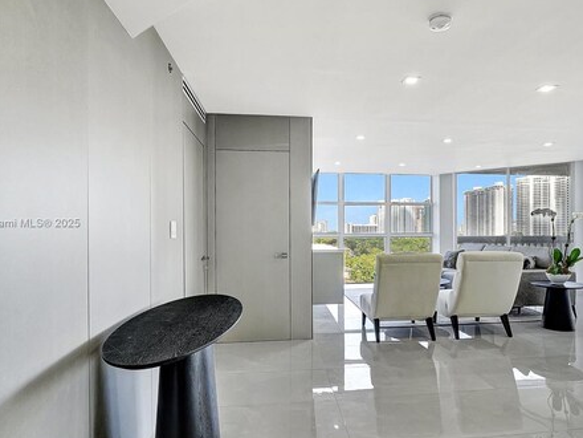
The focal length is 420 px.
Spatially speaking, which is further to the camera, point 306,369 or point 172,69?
point 306,369

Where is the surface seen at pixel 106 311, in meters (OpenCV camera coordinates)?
(-0.77, 0.39, 1.84)

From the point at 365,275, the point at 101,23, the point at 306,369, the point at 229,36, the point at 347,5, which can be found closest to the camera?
the point at 101,23

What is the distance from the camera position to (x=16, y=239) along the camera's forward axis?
1.24m

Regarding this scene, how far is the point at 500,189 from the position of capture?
8.34 m

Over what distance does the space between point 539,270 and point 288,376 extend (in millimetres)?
4034

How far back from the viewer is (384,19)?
2.26 meters

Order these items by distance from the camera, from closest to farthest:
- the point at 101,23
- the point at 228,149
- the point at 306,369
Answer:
1. the point at 101,23
2. the point at 306,369
3. the point at 228,149

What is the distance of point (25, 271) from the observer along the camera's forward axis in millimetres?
1288

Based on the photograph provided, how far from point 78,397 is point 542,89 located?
3779mm

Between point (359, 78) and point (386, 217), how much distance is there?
6.29m

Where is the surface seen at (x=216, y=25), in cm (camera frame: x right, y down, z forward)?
(-42, -110, 245)

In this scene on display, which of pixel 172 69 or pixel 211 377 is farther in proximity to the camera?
pixel 172 69

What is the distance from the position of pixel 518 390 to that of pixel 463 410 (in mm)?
597

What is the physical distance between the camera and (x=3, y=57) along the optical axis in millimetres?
1185

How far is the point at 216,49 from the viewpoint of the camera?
9.17 feet

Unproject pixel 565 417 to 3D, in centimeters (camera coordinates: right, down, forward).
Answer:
(171, 124, 243)

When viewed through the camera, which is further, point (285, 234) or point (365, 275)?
point (365, 275)

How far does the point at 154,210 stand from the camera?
2443 mm

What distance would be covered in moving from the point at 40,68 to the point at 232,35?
1431mm

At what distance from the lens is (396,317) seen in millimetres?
4225

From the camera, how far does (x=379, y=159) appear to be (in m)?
7.22

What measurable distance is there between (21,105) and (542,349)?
4.37 metres
